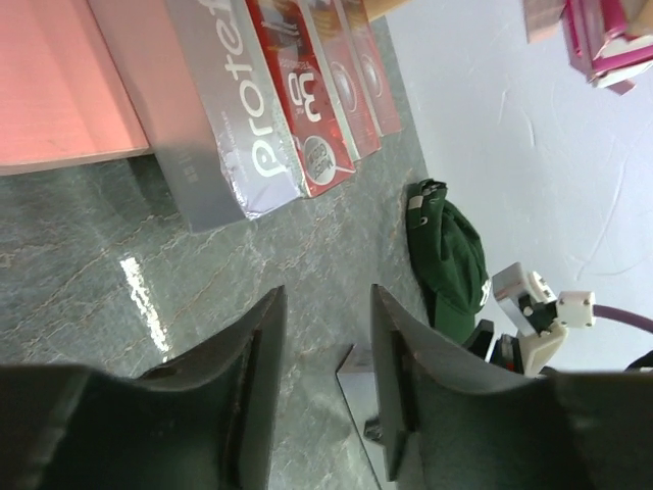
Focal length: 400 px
Depth check: which is nearer the camera, the red cartons near 311,102 or the silver carton near 230,123?
Answer: the silver carton
Could you estimate how far point 355,209 is from the camera?
Answer: 15.9 in
Judging from the image, how far is the silver carton near 230,123 from the red cartons near 311,102?
Answer: 2.8 in
does point 225,17 exceed 3 in in distance from the camera
Return a boolean.
Answer: true
Does point 341,190 lie beyond 6.2 in of the camera? Return a boolean.
Answer: true
Calculate the distance from point 414,218 to point 279,184.
Answer: 14.2 in
